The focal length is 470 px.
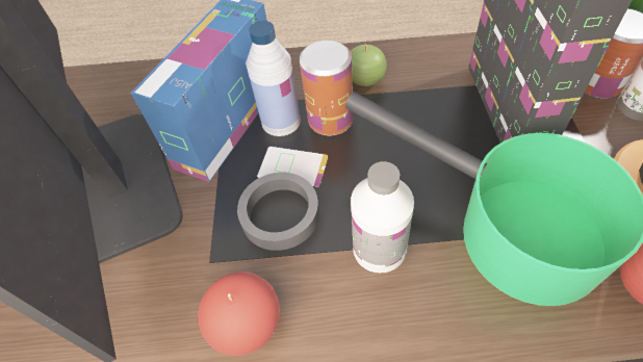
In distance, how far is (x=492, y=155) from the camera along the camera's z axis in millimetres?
518

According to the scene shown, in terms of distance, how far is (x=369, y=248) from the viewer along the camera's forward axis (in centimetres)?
49.9

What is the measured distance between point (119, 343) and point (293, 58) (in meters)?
0.479

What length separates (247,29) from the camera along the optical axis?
599 mm

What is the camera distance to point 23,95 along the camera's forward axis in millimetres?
470

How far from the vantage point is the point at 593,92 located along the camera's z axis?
66.3 cm

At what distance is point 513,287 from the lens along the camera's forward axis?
49.8 centimetres

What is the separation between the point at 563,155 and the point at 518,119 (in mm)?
69

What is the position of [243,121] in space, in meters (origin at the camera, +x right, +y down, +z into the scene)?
(-0.109, -0.086, 0.669)

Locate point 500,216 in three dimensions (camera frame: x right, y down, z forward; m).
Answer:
(0.222, 0.044, 0.567)

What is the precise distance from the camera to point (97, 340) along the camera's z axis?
16.21 inches

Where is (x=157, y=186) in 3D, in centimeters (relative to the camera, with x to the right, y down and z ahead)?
(-21.3, 0.6, 62.8)

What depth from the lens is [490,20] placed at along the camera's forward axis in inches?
24.04

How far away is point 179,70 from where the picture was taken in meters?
0.549
